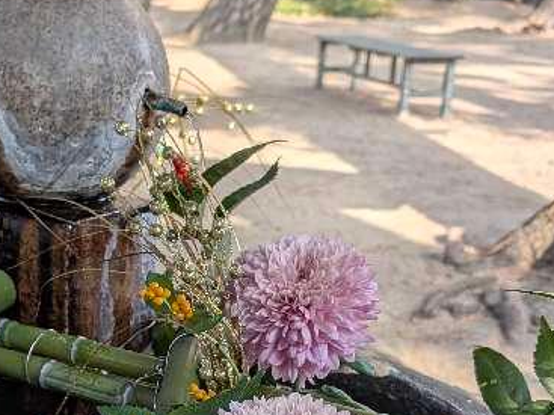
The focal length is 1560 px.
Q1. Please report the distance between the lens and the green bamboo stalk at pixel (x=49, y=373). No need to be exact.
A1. 128 cm

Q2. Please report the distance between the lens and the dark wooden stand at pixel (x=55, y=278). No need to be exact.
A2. 139 cm

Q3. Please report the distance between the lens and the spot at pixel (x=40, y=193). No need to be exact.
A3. 138 cm

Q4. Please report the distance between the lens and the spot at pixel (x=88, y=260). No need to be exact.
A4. 140 cm

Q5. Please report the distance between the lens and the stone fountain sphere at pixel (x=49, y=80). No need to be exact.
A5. 131 cm

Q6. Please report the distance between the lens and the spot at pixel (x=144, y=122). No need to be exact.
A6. 137 cm

